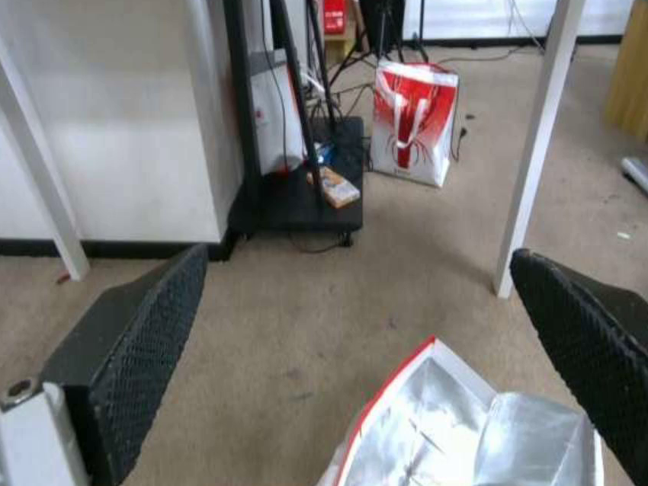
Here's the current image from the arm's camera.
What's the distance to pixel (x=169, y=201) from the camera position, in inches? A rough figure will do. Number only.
41
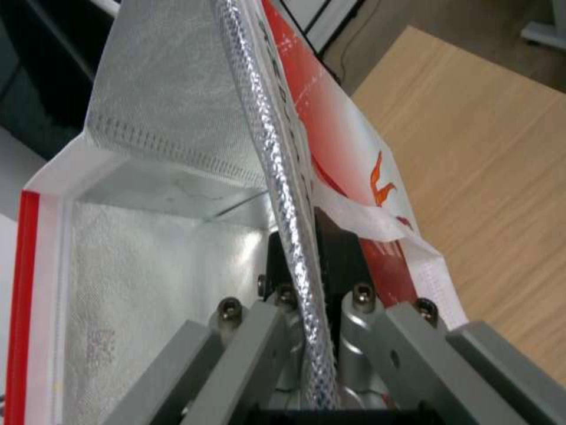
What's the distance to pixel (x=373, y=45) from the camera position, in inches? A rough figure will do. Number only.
83
